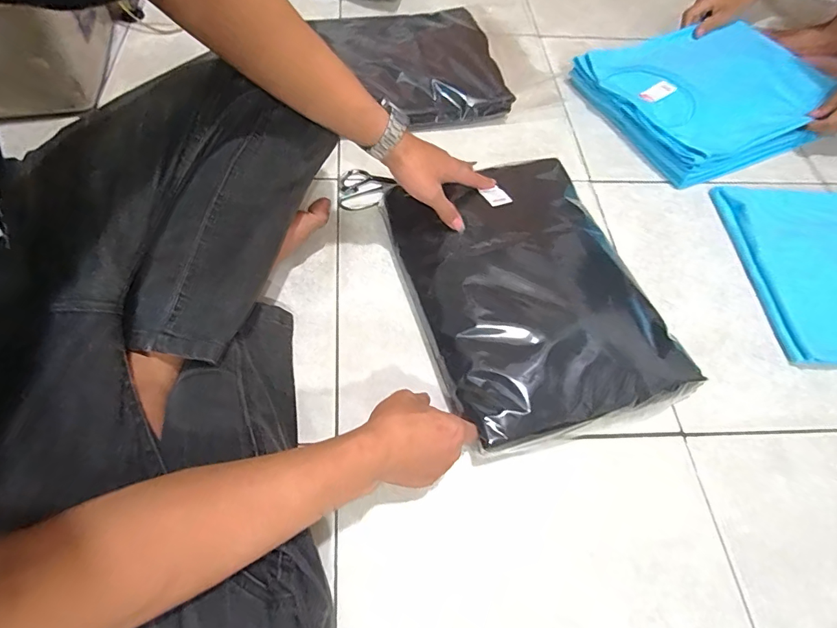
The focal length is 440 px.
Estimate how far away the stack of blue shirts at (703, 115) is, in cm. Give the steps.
Endpoints: (569, 71), (836, 85)
Real size: about 46.4 cm
Size in pixels = sqrt((836 - 569)^2 + (85 - 71)^2) = 267 px
Depth = focal length * real size / size in pixels = 440 * 46.4 / 267 = 76.5 cm
